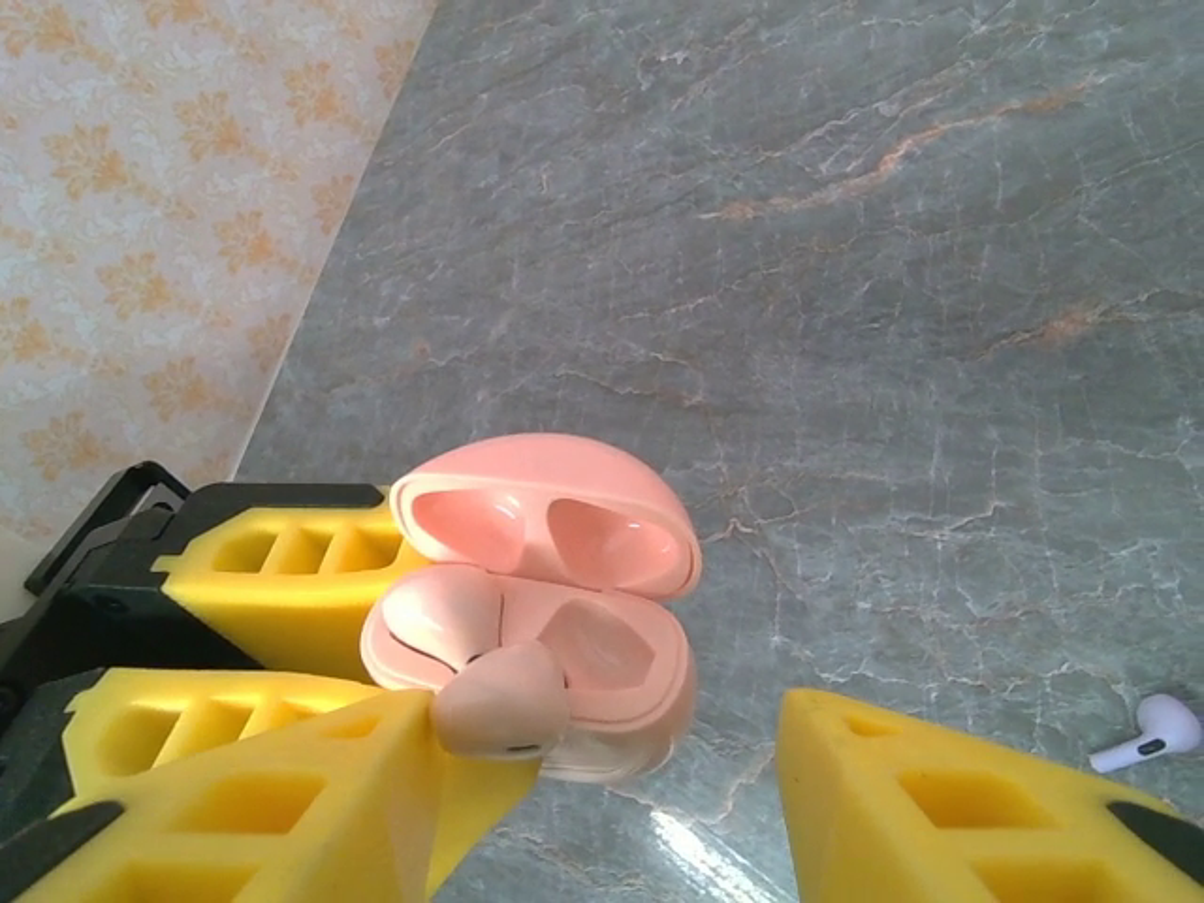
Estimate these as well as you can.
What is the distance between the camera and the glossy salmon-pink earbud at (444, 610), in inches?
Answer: Maybe 3.9in.
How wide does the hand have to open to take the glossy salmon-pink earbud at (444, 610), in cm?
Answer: Approximately 1.6cm.
